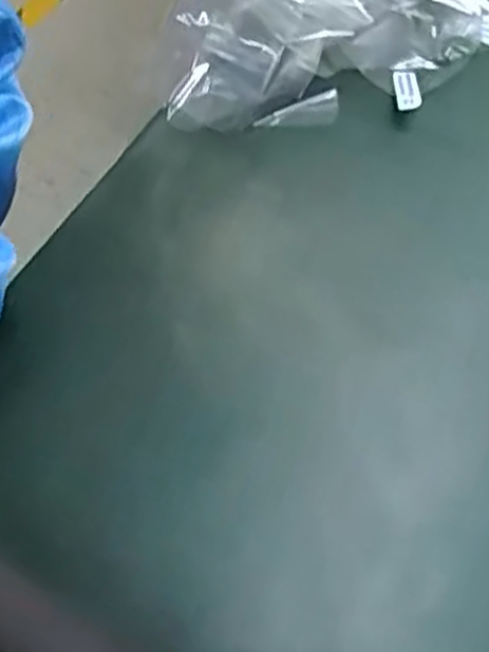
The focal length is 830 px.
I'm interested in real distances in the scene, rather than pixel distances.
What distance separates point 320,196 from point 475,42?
0.364ft

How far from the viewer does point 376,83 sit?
37.2 centimetres

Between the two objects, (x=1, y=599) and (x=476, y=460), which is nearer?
(x=1, y=599)

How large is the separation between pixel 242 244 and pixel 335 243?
1.54 inches

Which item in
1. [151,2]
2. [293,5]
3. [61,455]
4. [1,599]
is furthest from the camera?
[151,2]

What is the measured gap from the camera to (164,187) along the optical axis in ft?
1.171

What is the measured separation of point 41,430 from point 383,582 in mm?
131

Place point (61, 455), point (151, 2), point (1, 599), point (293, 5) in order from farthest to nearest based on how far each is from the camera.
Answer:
point (151, 2)
point (293, 5)
point (61, 455)
point (1, 599)

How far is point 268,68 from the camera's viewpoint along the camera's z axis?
1.146 ft

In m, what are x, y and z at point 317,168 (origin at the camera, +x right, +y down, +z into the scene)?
(0.032, -0.069, 0.359)

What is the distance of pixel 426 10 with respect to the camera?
0.355 meters

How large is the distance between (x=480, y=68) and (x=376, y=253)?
0.109 metres

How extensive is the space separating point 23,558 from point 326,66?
245 millimetres

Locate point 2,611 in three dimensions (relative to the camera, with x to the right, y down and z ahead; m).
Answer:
(-0.071, 0.084, 0.259)

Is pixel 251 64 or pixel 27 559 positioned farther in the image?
pixel 251 64

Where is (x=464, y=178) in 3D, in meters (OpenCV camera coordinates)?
(0.096, -0.064, 0.354)

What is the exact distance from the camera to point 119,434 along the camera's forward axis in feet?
1.021

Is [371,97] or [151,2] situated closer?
[371,97]

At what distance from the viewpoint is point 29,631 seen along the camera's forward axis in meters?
0.257

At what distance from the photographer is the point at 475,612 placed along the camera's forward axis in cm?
28.3

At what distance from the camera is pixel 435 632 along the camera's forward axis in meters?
0.280

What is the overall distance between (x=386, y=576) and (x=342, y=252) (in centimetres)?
12.9

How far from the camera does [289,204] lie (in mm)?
355
